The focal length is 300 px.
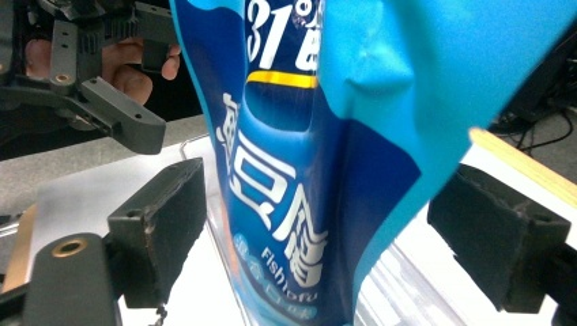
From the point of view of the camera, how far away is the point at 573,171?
1.190m

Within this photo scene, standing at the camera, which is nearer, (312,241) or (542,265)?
(542,265)

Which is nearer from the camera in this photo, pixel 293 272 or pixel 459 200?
pixel 459 200

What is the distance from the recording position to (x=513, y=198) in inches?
2.77

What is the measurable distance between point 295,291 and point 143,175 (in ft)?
0.944

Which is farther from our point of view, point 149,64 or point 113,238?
point 149,64

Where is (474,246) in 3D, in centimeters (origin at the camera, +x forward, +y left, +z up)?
(7.7, -4.9, -2.2)

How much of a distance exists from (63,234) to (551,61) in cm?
155.0

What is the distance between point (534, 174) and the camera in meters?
0.353

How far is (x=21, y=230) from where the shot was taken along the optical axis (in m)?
0.309

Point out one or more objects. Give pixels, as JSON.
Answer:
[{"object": "pouch", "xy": [306, 169]}]

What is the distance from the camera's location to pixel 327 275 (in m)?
0.112

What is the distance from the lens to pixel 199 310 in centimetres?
23.7

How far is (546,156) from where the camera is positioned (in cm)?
125.6

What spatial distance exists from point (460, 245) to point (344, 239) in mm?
33

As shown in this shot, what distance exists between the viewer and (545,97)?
4.212 feet

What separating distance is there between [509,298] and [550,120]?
6.098ft

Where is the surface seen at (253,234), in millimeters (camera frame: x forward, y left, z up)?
(147, 17, -36)
